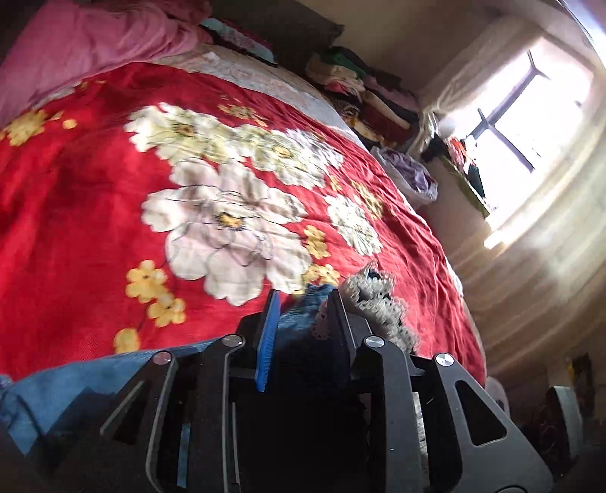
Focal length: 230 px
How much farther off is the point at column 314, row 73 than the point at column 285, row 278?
124.0 cm.
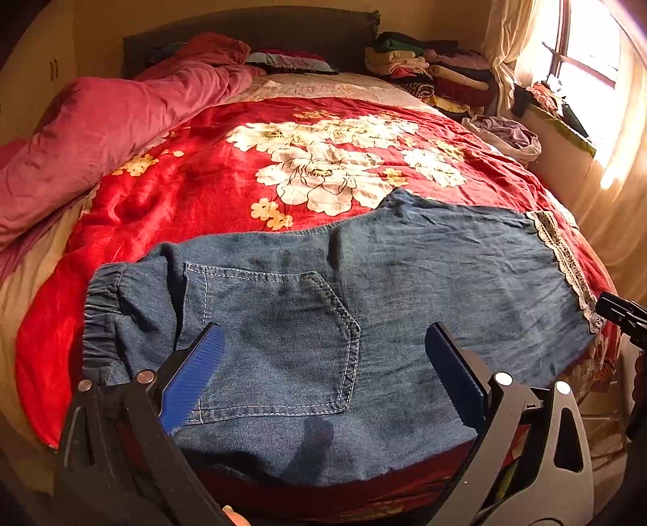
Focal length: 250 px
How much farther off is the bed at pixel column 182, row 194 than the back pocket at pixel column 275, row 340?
10.5 cm.
